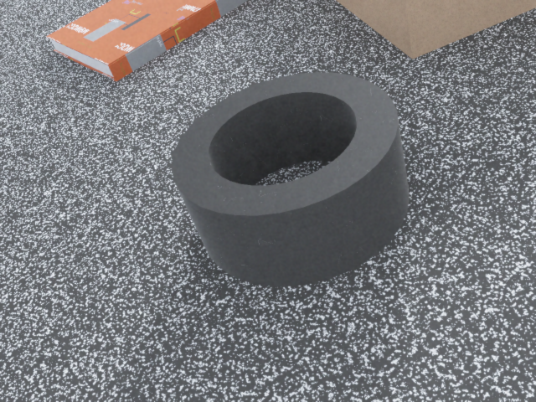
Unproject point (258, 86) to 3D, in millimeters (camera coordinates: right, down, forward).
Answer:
(-5, -65, 349)

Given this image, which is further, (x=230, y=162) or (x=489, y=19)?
(x=489, y=19)

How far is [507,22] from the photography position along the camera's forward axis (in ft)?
1.391

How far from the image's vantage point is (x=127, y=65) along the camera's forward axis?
51.5 cm

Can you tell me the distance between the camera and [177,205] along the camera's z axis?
0.366 meters

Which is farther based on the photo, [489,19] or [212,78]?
[212,78]

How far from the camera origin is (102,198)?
0.391 metres

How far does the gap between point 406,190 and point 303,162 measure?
0.075 metres

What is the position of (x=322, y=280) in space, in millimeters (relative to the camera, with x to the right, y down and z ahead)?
(26, 38, 293)

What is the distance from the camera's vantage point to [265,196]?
0.901ft

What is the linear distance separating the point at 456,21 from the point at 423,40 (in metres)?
0.025

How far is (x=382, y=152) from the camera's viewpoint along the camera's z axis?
0.907 feet

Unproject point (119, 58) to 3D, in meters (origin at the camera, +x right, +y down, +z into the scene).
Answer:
(-0.123, -0.118, 0.509)

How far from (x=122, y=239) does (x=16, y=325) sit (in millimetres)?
72

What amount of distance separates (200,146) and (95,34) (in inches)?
11.75

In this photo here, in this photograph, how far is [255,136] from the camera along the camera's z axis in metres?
0.347

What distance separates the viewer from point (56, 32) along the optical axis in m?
0.592

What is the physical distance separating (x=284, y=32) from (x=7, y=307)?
11.79 inches

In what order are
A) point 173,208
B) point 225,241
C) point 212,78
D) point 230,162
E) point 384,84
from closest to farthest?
1. point 225,241
2. point 230,162
3. point 173,208
4. point 384,84
5. point 212,78

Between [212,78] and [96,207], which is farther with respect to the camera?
[212,78]

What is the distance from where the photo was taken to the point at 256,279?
0.299m

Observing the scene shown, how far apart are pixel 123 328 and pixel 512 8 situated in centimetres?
33.0

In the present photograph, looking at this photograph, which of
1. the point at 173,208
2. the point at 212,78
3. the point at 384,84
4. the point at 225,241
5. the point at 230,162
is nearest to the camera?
the point at 225,241
